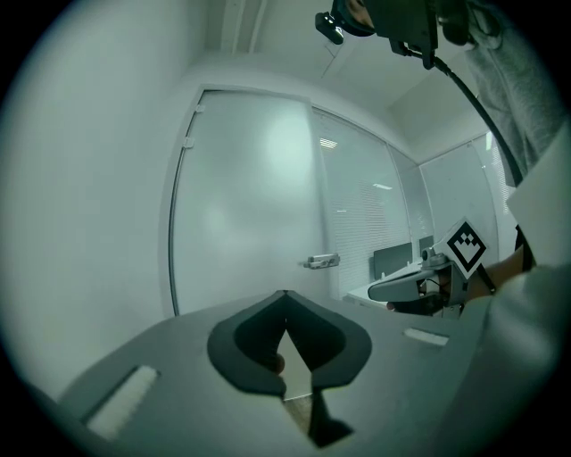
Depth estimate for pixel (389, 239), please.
106.3 cm
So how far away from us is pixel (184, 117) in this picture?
62.1 cm
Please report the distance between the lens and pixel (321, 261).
65.6 cm
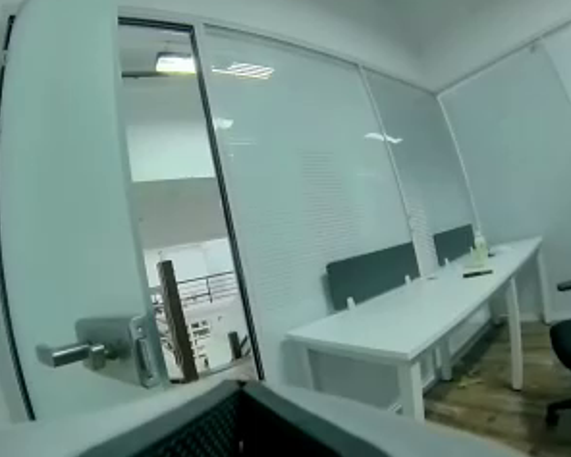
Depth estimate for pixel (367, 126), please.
183.9 cm
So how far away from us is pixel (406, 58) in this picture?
246.3 cm
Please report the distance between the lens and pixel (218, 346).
371.4 cm
